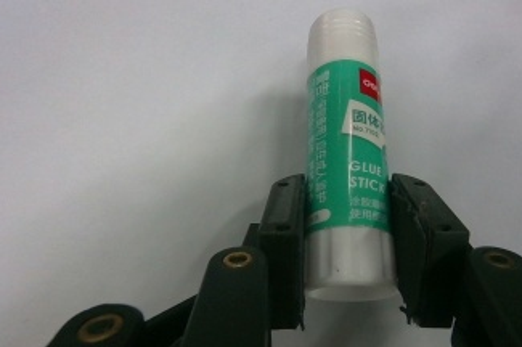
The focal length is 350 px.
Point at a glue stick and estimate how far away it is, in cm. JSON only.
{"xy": [350, 261], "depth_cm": 7.6}
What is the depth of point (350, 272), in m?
0.075
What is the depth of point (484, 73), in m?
0.186
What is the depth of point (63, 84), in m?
0.146
